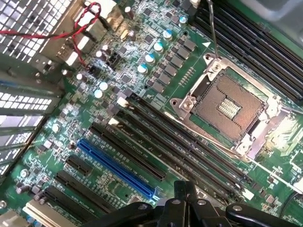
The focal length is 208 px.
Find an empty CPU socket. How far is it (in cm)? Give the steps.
Position in the image: (226, 107)
Edges: (206, 89), (253, 124)
Size in the image = sqrt((253 - 206)^2 + (124 - 89)^2) = 59 px
Physical size ≈ 5.8 cm
Distance = focal length * physical size / size in the image = 208 * 5.8 / 59 = 20.4 cm
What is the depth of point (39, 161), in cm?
21.5
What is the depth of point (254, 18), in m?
0.204
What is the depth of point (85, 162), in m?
0.212
